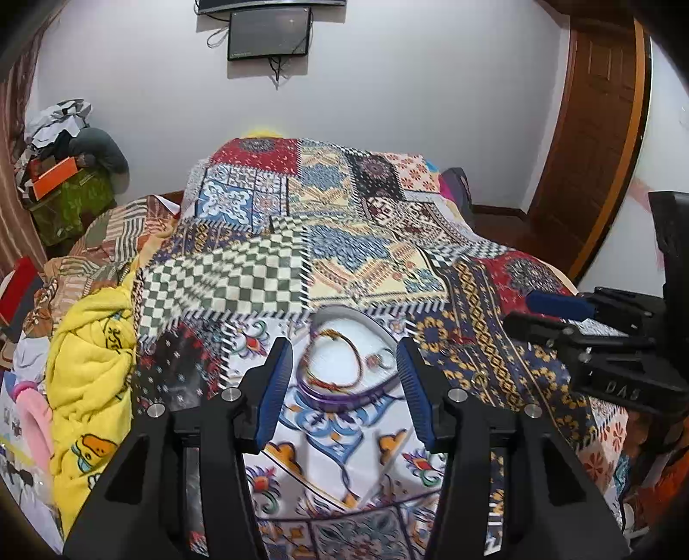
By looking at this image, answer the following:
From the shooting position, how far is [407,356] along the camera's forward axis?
102 millimetres

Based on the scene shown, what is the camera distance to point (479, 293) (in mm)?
331

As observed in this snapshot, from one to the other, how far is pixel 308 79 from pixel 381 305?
4.377 ft

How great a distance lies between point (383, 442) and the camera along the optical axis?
19.1 centimetres

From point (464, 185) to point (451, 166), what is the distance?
21.1 centimetres

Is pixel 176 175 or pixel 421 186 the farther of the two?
pixel 176 175

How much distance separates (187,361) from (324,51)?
1449 millimetres

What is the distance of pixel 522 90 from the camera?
119.5 centimetres

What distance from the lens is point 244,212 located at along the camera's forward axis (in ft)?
1.739

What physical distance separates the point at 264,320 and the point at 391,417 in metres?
0.161

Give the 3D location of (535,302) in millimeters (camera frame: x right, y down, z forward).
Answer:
(146, 19, 165)

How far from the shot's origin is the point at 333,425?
0.659 ft

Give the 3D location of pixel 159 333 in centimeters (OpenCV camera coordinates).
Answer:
(-22.2, 6.7, 25.2)

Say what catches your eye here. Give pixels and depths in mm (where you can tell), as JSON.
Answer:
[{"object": "dark screen", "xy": [269, 34]}, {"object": "shallow oval dish", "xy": [344, 398], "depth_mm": 196}, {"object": "crumpled yellow blanket", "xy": [92, 379]}]

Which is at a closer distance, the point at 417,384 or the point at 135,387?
the point at 417,384

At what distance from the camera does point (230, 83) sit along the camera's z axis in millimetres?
990

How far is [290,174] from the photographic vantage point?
648 millimetres
